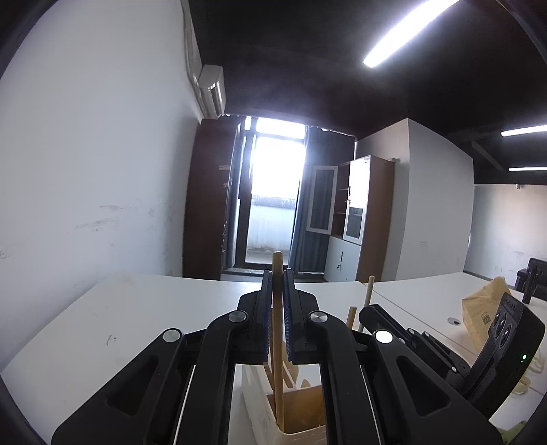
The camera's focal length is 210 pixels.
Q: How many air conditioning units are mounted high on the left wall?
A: One unit
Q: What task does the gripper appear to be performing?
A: The gripper appears to be placing a wooden stick-like utensil into a holder or removing it from one.
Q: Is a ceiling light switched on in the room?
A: Yes, a ceiling light is switched on.
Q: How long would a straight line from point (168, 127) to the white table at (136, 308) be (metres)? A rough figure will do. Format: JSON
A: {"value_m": 1.2}
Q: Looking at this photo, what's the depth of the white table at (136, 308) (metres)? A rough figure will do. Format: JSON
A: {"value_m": 0.5}
